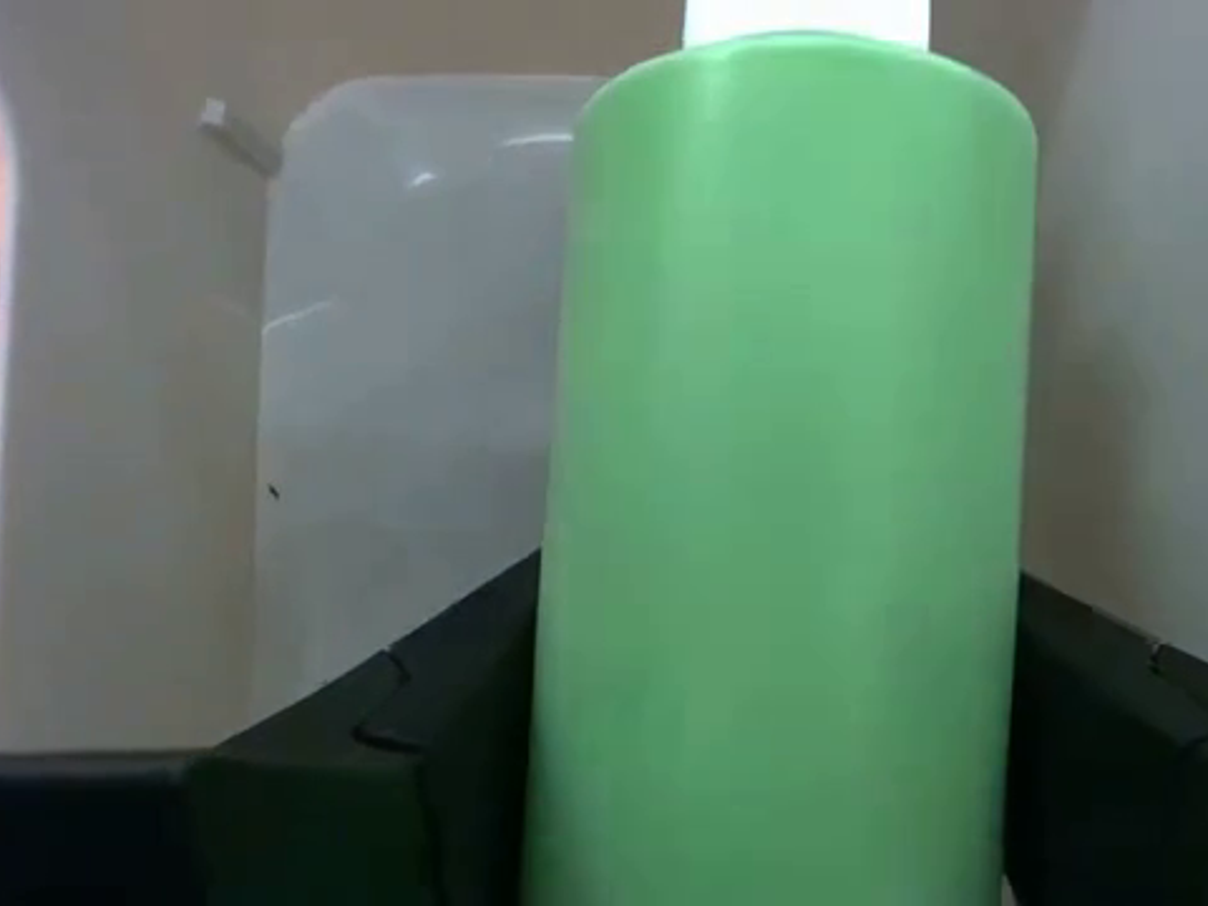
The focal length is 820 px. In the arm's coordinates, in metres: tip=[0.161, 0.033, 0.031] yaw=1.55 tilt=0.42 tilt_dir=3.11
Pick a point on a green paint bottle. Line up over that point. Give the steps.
Green paint bottle: pixel (781, 454)
Spot straight below the gripper: (768, 594)
Offset right in the picture ~ -0.002 m
Offset up in the picture ~ 0.016 m
Picture right, in the arm's axes = (cos(yaw), sin(yaw)) = (cos(1.55), sin(1.55)) = (0.021, 1.000)
Picture up, in the arm's axes = (-sin(yaw), cos(yaw)) = (-1.000, 0.021)
Move = offset right * picture right + offset up * picture up = -0.002 * (0.021, 1.000) + 0.016 * (-1.000, 0.021) = (-0.016, -0.002) m
New position = tip + move = (0.161, 0.033) + (-0.016, -0.002) = (0.145, 0.031) m
Distance to move = sqrt((-0.016)**2 + (-0.002)**2) = 0.016 m
Lined up before the move (within 0.02 m)? 0.016 < 0.02, so yes
